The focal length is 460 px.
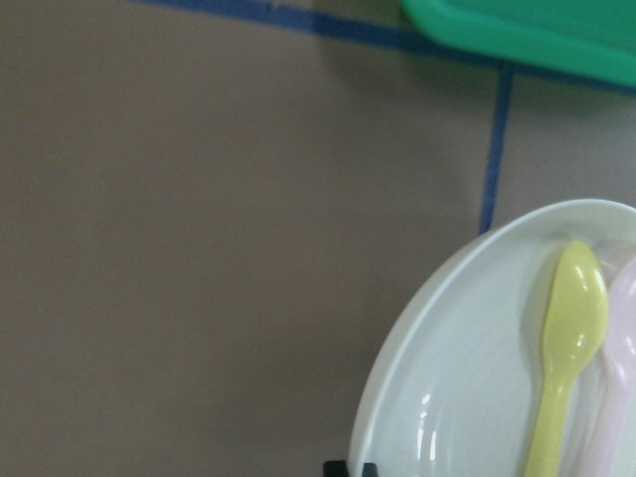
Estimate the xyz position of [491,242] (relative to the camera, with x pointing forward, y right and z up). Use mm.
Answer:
(171, 64, -1)

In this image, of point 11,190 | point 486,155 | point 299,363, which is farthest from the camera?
point 486,155

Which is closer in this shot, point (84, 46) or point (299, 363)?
point (84, 46)

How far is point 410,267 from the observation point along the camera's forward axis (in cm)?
25.6

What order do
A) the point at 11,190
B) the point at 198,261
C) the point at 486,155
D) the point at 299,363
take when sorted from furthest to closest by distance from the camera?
1. the point at 486,155
2. the point at 299,363
3. the point at 198,261
4. the point at 11,190

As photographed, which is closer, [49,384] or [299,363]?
[49,384]

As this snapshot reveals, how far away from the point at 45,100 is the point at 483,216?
0.224m

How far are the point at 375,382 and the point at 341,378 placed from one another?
0.330 ft

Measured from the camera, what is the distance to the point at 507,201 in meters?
0.274

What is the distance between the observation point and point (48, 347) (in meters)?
0.188

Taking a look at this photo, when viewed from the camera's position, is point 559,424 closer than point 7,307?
No

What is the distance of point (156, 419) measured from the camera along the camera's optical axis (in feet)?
0.685

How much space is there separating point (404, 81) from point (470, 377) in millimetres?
143

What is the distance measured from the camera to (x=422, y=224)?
0.254m

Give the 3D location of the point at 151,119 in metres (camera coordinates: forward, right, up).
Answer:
(0.188, -0.068, 0.049)

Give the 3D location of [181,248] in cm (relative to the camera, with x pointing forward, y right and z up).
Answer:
(20.1, -6.0, -0.3)

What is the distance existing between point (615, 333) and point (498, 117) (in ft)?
0.419

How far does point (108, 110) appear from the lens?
0.181 m

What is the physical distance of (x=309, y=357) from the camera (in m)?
0.240

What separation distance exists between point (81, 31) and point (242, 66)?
0.204ft

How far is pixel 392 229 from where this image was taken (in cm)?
24.7

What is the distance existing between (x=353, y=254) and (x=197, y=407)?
0.106m

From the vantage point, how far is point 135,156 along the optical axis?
0.616 ft
